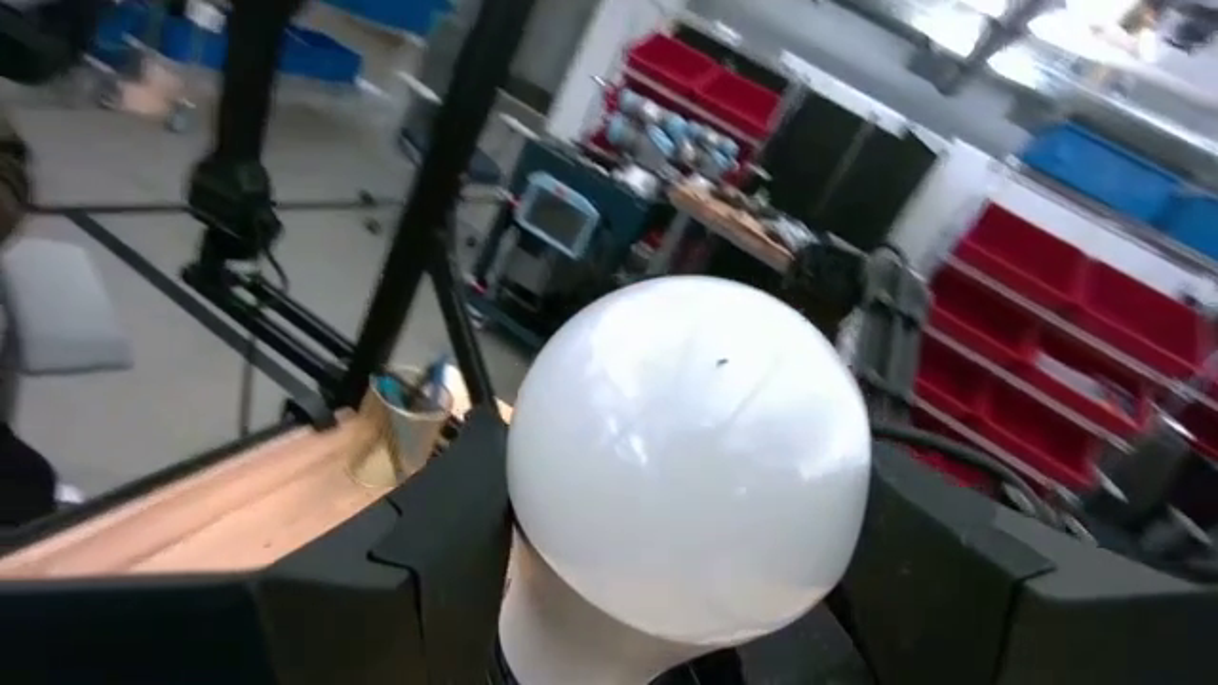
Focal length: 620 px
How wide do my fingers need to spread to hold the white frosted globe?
2.0 inches
